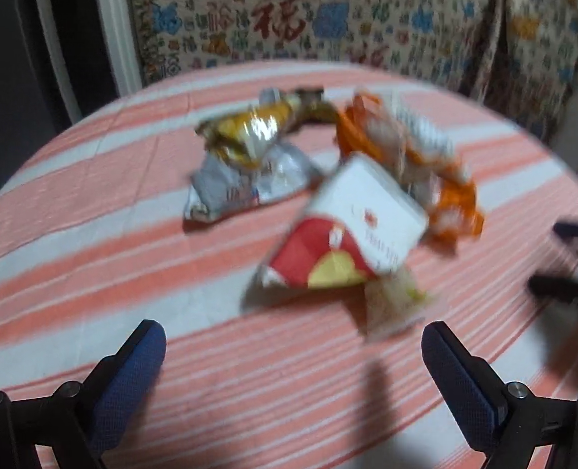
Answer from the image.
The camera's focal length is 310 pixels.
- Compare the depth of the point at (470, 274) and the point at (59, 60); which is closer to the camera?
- The point at (470, 274).
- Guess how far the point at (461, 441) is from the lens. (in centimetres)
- 10.4 centimetres.
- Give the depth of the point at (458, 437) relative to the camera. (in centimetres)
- 10.5 centimetres.
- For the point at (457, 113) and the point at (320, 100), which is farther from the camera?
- The point at (457, 113).
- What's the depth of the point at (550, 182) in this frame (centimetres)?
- 24.1 centimetres.
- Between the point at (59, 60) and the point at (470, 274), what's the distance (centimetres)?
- 69.0 centimetres.
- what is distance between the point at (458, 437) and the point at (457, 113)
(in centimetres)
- 34.1 centimetres.
